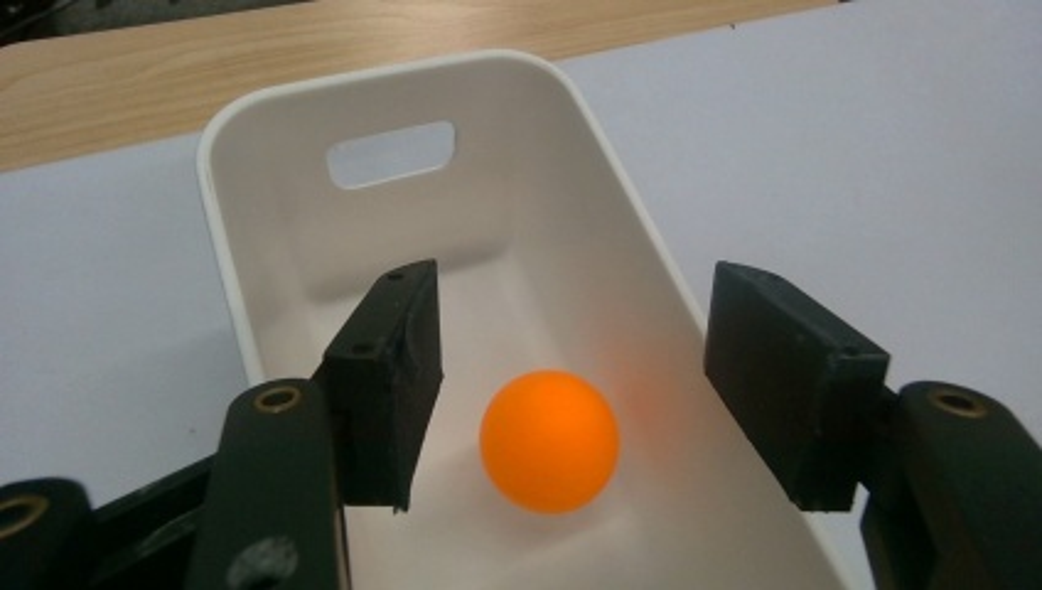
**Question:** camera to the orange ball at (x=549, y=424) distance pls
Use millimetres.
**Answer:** It's roughly 160 mm from the lens.

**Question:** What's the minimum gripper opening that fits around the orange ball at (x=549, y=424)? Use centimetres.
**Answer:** Roughly 4.4 cm.

